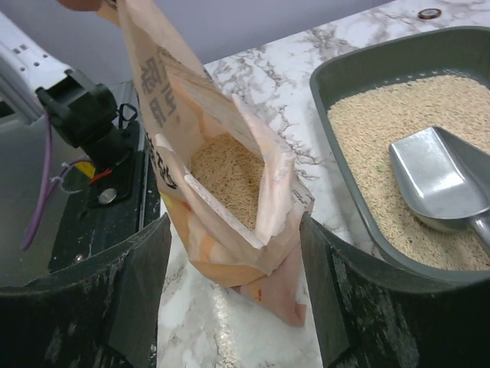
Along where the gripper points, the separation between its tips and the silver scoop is 12.1cm.
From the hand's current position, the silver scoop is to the right.
